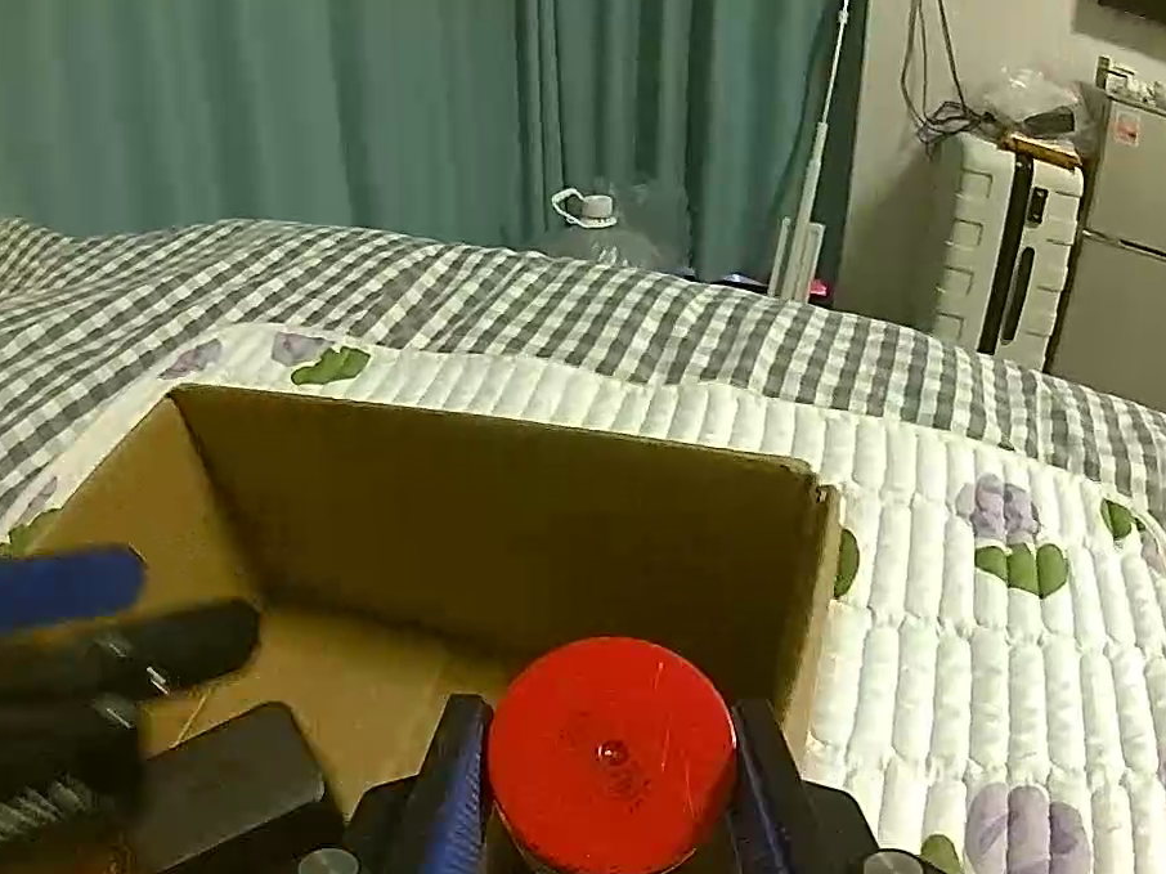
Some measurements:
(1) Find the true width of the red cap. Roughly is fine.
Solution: The red cap: about 3 cm.
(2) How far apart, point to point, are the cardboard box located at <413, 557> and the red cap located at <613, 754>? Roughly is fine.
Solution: Close to 18 cm.
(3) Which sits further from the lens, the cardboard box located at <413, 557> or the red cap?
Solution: The cardboard box sits farther back.
